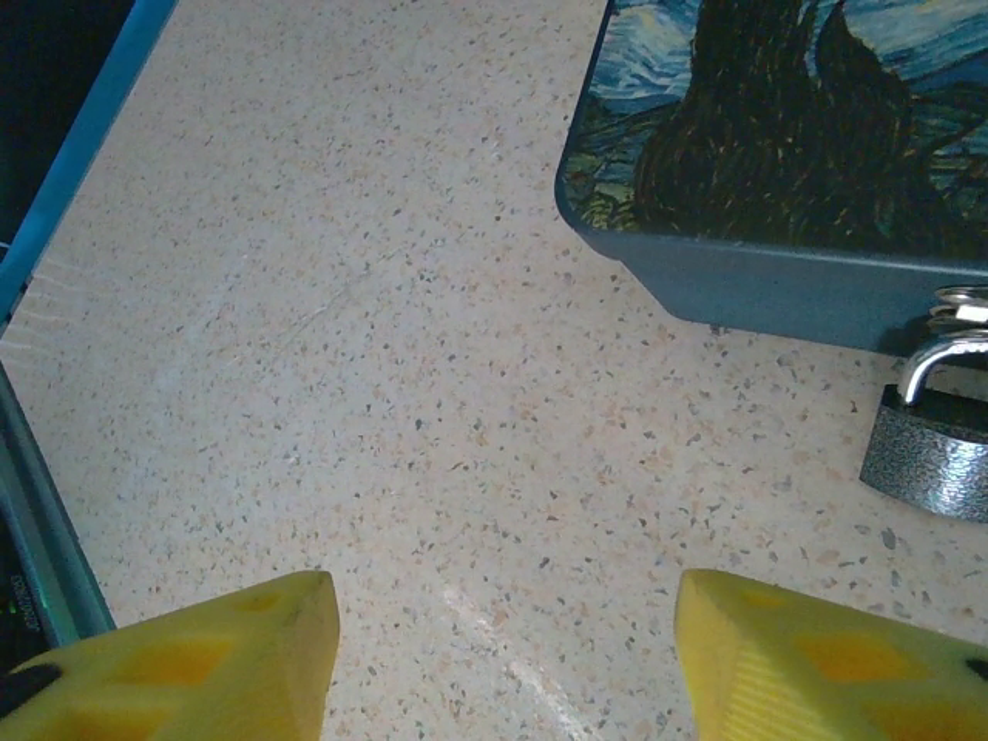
**Is the separation between the padlock and the tool tip below 0.04 m?
A: No
B: Yes**
A

**How far is the dark blue painting-print box seen at 777,158 from where the picture was taken?
A: 0.051 m
B: 0.075 m
C: 0.163 m
D: 0.111 m**
D

**What move in the plane perpendicular to the gripper's axis makes the tool tip face the dark blue painting-print box seen at 777,158 head-on?
A: right: 0.050 m, down: 0.059 m
B: left: 0.050 m, up: 0.059 m
C: right: 0.050 m, up: 0.059 m
D: left: 0.050 m, down: 0.059 m**
C

